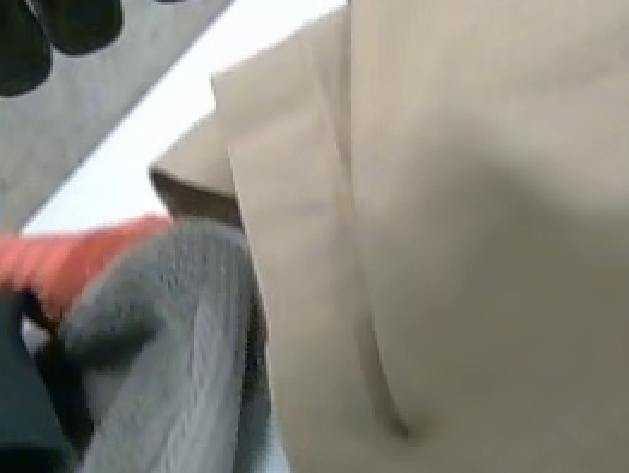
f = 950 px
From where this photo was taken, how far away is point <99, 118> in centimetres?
65.2

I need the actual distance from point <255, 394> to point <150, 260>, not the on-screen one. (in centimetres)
7.1

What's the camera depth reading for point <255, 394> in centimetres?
31.2

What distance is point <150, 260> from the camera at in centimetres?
34.9

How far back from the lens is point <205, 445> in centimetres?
28.1

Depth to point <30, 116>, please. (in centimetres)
63.4

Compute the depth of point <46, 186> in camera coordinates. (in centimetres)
65.1

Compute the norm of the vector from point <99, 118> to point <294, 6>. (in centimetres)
15.8

